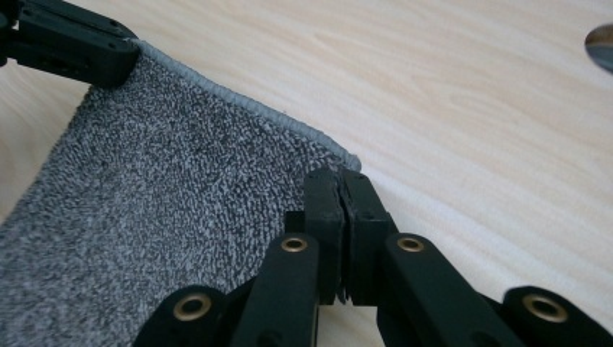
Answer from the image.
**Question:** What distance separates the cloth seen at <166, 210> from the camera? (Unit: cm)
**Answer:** around 15.6cm

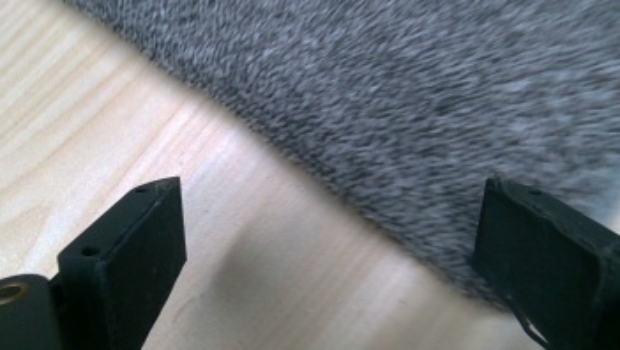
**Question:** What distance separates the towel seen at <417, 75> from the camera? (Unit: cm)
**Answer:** around 10.4cm

